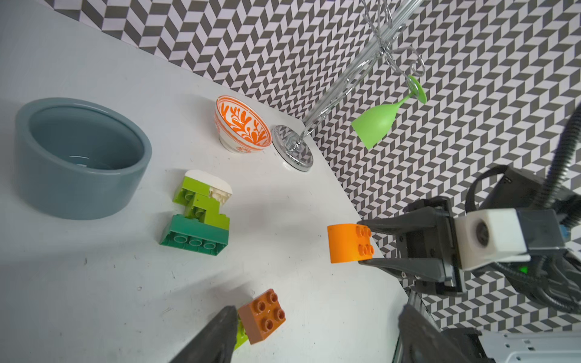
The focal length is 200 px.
**Question:** Which is closer, the orange lego brick at pixel 261,314 or the grey-blue cup, to the gripper fingertips?
**Answer:** orange lego brick

